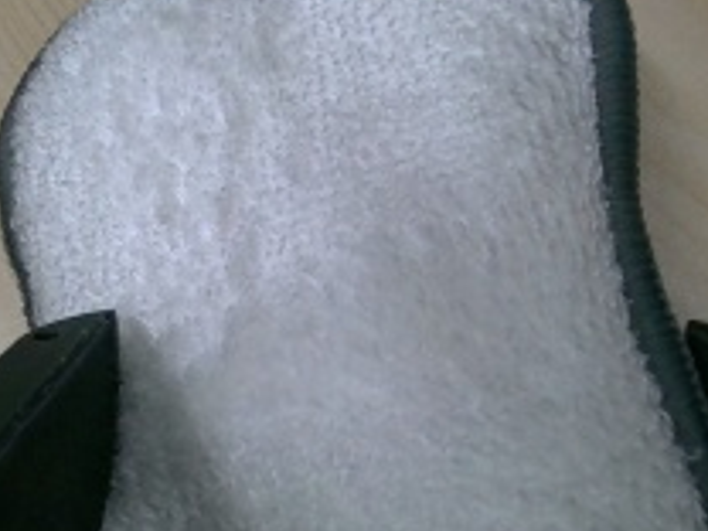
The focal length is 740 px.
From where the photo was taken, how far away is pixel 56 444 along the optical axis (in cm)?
7.5

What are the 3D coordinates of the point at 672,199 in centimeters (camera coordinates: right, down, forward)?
(5.0, -1.0, 11.9)

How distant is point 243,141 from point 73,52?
0.033 m

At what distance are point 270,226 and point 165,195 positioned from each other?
0.016 meters

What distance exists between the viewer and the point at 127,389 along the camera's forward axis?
0.306ft

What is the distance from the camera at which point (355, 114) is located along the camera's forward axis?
10.2cm

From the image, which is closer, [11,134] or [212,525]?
[212,525]

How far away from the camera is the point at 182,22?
113 millimetres

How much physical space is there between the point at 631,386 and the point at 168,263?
0.059m

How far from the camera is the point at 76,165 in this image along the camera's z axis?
105mm

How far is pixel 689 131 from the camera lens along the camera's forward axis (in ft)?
0.405

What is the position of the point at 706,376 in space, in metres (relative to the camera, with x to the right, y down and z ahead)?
(0.041, 0.013, 0.088)

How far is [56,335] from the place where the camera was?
3.42 inches

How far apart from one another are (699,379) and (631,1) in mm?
75

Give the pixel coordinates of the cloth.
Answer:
(369, 267)

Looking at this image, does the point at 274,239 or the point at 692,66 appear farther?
the point at 692,66

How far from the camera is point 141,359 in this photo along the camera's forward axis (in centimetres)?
9.5

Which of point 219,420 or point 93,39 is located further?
point 93,39
